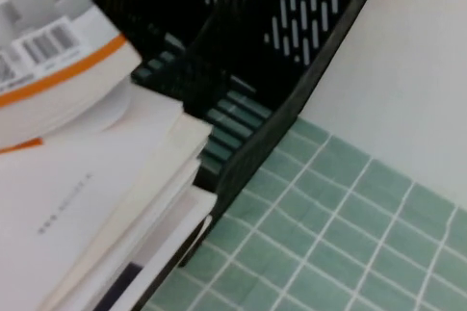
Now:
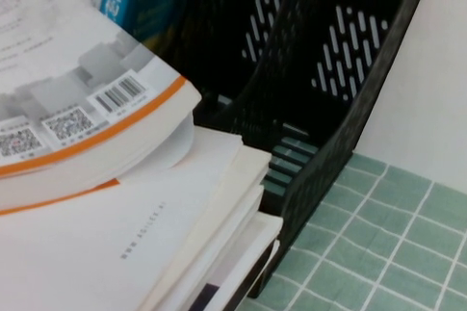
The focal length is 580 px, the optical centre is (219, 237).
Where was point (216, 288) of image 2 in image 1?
[139, 268]
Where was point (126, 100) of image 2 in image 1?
[56, 52]
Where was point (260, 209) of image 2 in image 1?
[194, 183]
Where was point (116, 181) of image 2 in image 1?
[41, 141]
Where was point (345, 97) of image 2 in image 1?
[296, 59]
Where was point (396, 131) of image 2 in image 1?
[342, 102]
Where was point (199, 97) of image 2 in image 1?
[139, 60]
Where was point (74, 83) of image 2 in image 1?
[0, 22]
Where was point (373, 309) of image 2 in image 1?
[297, 286]
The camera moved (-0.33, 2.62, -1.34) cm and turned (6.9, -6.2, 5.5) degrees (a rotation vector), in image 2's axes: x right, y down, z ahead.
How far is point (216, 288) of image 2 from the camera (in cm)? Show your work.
In image 1: (139, 268)
Lens distortion: small
Corrected for the turn = (139, 268) rotated by (-6.9, 6.2, -5.5) degrees = (208, 343)
Parallax in y = 343 - 288 = 55 px
Pixels from centre = 343 - 237 = 106 px
Depth = (focal length * move down - pixels from centre * move ahead) / parallax = (580 * 2.62 - 106 * (-1.34)) / 55 = (1519.6 - (-142.04)) / 55 = 1661.64 / 55 = 30.2 cm
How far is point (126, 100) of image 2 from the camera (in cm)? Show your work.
In image 1: (56, 52)
Lens distortion: small
Corrected for the turn = (56, 52) rotated by (-6.9, 6.2, -5.5) degrees = (113, 142)
Parallax in y = 142 - 100 = 42 px
Pixels from centre = 142 - 237 = -95 px
Depth = (focal length * move down - pixels from centre * move ahead) / parallax = (580 * 2.62 - (-95) * (-1.34)) / 42 = (1519.6 - 127.3) / 42 = 1392.3 / 42 = 33.1 cm
